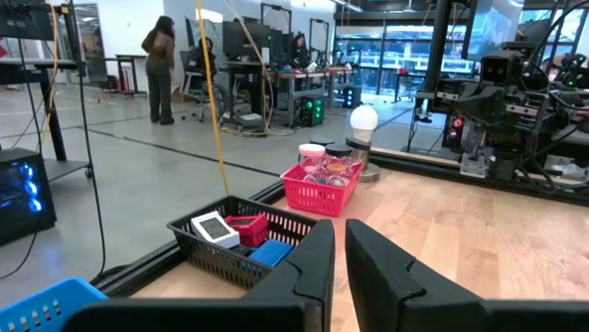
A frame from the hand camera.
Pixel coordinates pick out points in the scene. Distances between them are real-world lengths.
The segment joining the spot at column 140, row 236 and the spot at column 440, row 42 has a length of 1.8 m.
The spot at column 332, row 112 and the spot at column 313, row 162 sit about 4.9 m from each other.
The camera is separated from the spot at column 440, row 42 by 1.1 m.
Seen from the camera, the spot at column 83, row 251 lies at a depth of 1.8 m.
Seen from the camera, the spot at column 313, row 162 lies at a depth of 0.6 m.
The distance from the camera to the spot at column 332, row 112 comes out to 5.3 m.
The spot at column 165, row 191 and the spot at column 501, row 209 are 2.4 m apart.
